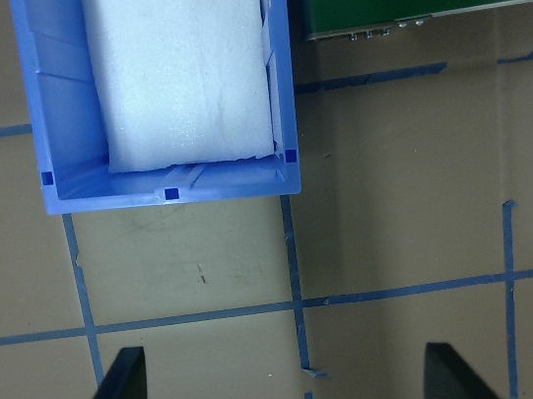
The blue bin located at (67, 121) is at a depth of 38.8 cm.
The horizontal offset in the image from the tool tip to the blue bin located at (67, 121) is 16.6 cm left.
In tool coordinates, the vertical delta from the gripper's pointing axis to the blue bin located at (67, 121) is 9.2 cm up.
